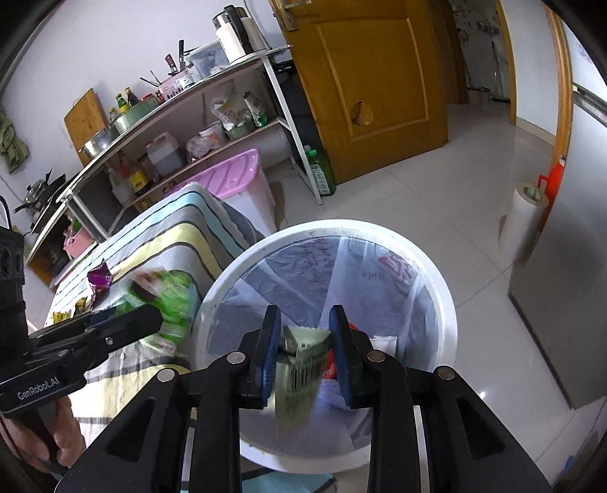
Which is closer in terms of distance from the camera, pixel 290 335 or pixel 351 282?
pixel 290 335

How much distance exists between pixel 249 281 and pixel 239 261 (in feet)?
0.09

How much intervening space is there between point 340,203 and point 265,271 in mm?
839

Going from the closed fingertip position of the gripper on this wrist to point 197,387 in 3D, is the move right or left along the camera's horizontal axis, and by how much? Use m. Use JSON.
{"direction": "left", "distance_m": 0.037}

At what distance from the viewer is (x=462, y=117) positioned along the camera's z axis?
4.624 ft

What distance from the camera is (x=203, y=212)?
0.35 m

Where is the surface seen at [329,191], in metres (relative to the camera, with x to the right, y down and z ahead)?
(0.130, -0.302, 1.080)

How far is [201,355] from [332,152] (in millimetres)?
1041

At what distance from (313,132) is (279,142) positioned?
11.22 inches

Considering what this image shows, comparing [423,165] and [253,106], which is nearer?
[253,106]

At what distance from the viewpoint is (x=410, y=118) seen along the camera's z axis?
0.98 meters

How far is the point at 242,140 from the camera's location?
1008 mm

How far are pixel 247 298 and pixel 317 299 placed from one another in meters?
0.10

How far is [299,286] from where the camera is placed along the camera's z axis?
30.7cm

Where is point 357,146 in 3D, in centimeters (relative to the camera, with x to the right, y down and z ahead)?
(26.9, -52.5, 102.7)

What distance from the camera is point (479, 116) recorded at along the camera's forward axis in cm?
137.4

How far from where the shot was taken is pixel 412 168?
106.9 centimetres

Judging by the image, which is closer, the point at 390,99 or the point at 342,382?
the point at 342,382

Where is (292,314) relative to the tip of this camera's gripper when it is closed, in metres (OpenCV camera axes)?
(-0.015, 0.049, 0.195)

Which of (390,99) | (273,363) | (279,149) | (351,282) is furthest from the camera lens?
(279,149)

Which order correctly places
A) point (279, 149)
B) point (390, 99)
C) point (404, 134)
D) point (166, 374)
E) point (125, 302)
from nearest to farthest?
1. point (166, 374)
2. point (125, 302)
3. point (390, 99)
4. point (404, 134)
5. point (279, 149)

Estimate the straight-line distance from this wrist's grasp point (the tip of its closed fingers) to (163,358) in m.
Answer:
0.12

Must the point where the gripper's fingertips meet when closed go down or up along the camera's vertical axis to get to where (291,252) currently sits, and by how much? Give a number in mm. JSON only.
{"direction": "up", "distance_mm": 39}

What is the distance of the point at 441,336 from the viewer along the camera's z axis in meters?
0.14

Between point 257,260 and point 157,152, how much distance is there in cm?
106.5

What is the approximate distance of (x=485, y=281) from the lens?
572 mm

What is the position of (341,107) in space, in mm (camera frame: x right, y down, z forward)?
(176, -658, 882)
